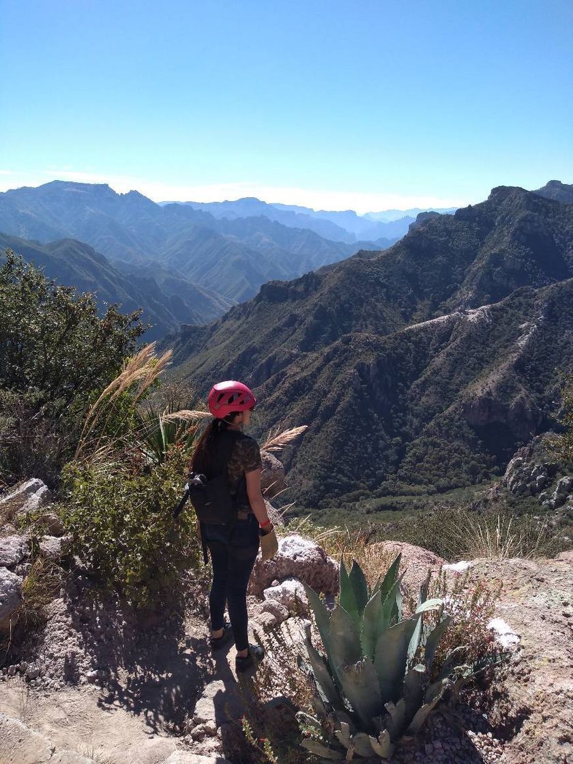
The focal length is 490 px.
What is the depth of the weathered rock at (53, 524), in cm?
327.3
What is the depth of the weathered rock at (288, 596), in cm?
322.9
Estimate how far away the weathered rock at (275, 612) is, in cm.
309.8
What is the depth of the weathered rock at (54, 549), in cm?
304.1
